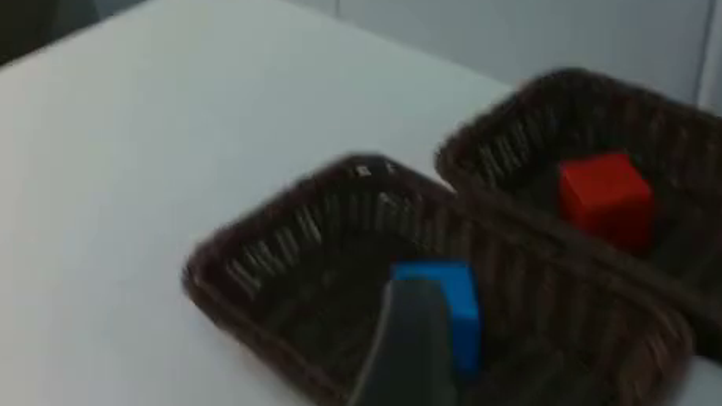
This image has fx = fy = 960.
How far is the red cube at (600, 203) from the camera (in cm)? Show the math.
True span ≈ 6.3 cm
Opposite edges: (560, 203), (653, 203)
Span in the image = 653 − 560 = 93 px
Distance = focal length × true span / span in the image = 960 × 6.3 / 93 = 65.0 cm
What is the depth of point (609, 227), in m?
0.68
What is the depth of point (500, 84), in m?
0.93
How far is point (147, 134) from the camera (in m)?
0.89
